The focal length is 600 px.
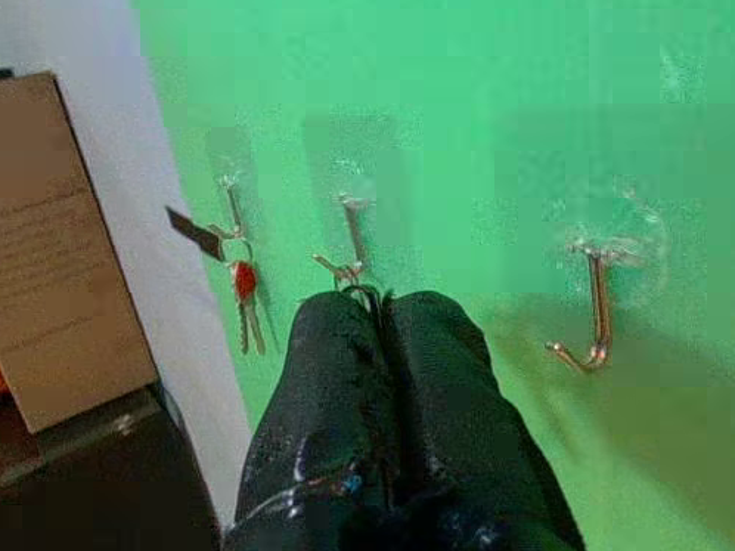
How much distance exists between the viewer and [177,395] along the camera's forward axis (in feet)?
2.24

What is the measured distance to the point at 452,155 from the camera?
15.1cm

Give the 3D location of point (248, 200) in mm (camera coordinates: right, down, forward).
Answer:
(-56, -35, 279)

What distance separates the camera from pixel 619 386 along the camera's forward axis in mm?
131

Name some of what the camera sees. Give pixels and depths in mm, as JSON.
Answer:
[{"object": "hook", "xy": [353, 226], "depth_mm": 204}]

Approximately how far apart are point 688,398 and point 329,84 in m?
0.13

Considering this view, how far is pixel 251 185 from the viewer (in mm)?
271

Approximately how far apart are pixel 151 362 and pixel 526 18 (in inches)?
27.95

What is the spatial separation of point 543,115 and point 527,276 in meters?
0.04

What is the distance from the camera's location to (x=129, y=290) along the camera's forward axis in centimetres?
71.4

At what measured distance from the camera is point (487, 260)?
152mm

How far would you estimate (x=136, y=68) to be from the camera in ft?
1.20

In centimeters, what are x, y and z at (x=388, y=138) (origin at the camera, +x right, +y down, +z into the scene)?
(0.6, -3.9, 17.0)

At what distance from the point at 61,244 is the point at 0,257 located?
6.5 centimetres

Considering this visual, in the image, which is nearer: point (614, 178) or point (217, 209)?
point (614, 178)

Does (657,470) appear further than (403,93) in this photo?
No

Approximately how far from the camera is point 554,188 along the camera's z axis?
0.13 meters
